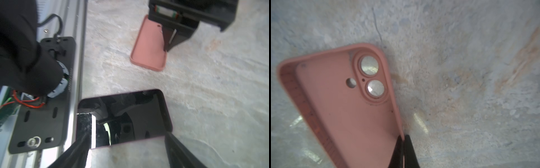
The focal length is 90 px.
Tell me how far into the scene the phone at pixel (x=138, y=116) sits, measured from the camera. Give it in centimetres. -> 15.3
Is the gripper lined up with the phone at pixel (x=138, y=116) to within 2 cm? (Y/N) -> N
